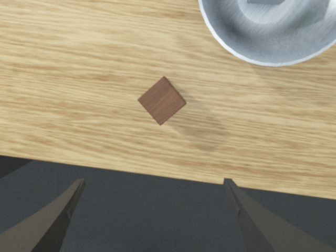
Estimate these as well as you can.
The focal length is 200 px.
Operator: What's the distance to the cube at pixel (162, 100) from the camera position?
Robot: about 23.2 centimeters
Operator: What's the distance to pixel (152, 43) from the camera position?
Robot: about 25.7 centimeters
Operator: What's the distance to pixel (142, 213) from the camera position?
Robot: about 117.5 centimeters
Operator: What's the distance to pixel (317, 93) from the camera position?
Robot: about 26.2 centimeters
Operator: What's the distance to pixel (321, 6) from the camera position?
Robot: about 22.8 centimeters
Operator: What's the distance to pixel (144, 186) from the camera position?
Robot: about 113.5 centimeters
